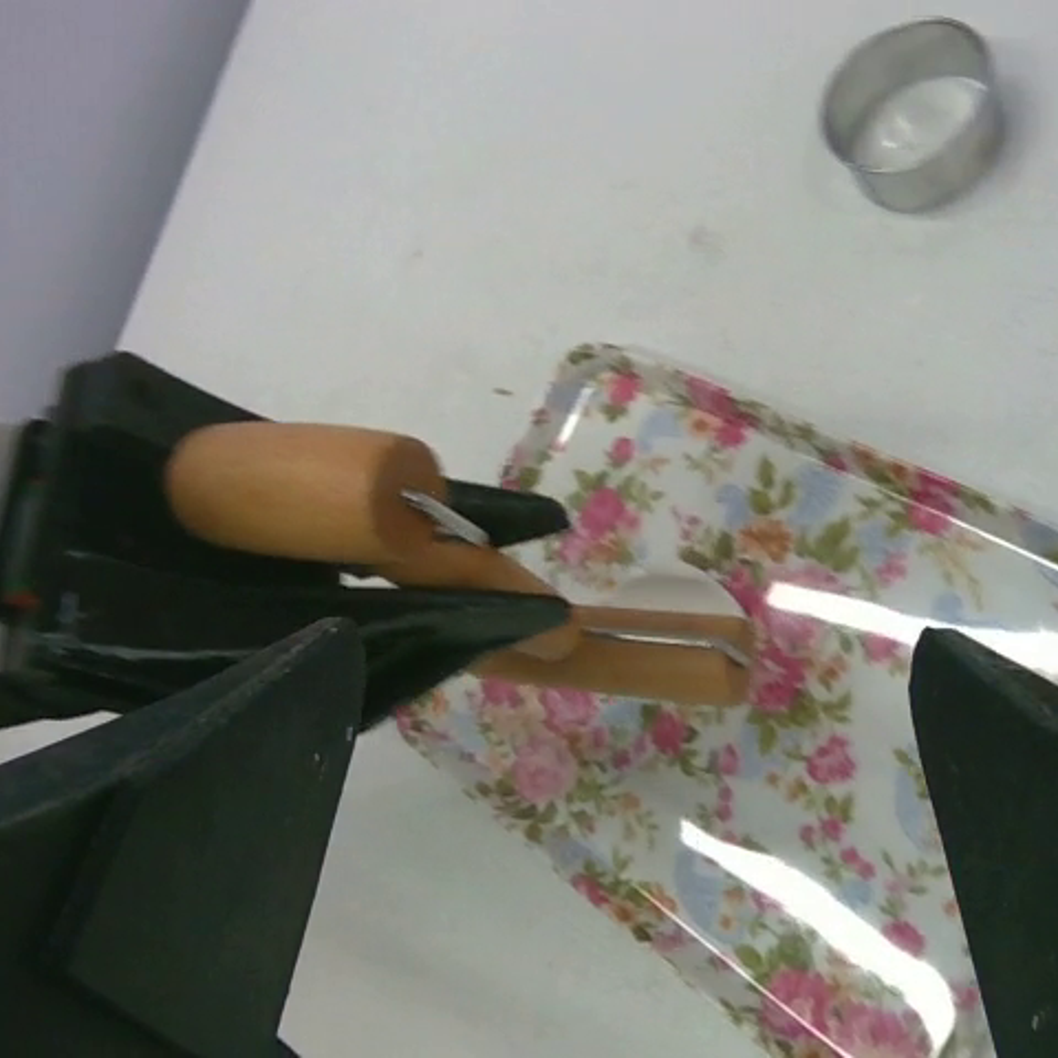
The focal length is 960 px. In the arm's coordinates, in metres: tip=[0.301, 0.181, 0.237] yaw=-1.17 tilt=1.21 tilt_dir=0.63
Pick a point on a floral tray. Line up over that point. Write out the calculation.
Floral tray: at (728, 821)
Where the gripper would land: (973, 733)
Error right in the image: about -0.097 m
Error up in the image: about -0.032 m
Image right, in the arm's axes = (cos(yaw), sin(yaw)) = (cos(-1.17), sin(-1.17)) = (0.390, -0.921)
Image up, in the arm's axes = (-sin(yaw), cos(yaw)) = (0.921, 0.390)
Move = error right * image right + error up * image up = -0.097 * (0.390, -0.921) + (-0.032) * (0.921, 0.390) = (-0.067, 0.077) m
New position = tip + move = (0.301, 0.181) + (-0.067, 0.077) = (0.234, 0.258) m
Distance to move = sqrt((-0.067)^2 + 0.077^2) = 0.102 m
Already lined up (within 0.02 m)? 0.102 >= 0.02, so no
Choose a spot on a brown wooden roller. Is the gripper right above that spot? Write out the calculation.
Brown wooden roller: at (287, 490)
Where the gripper would land: (973, 733)
Error right in the image: about -0.086 m
Error up in the image: about 0.039 m
Image right, in the arm's axes = (cos(yaw), sin(yaw)) = (cos(-1.17), sin(-1.17)) = (0.390, -0.921)
Image up, in the arm's axes = (-sin(yaw), cos(yaw)) = (0.921, 0.390)
Move = error right * image right + error up * image up = -0.086 * (0.390, -0.921) + 0.039 * (0.921, 0.390) = (0.002, 0.094) m
New position = tip + move = (0.301, 0.181) + (0.002, 0.094) = (0.303, 0.275) m
Distance to move = sqrt(0.002^2 + 0.094^2) = 0.094 m
Lined up (within 0.02 m)? 0.094 >= 0.02, so no
